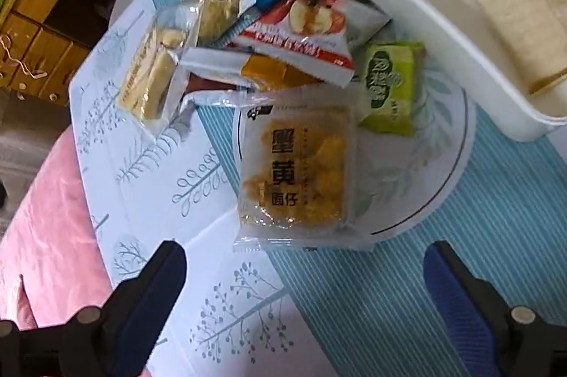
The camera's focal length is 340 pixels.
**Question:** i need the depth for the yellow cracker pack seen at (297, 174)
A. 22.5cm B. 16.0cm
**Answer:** A. 22.5cm

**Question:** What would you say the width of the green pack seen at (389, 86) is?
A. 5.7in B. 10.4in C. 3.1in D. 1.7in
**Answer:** D. 1.7in

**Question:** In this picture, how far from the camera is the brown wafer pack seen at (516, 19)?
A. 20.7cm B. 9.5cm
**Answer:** A. 20.7cm

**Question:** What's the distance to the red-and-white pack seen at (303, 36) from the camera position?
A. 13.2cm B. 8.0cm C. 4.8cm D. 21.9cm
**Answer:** D. 21.9cm

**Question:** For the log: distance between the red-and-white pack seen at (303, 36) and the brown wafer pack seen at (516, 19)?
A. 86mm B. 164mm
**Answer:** B. 164mm

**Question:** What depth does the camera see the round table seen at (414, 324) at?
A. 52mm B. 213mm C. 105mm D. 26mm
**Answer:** B. 213mm

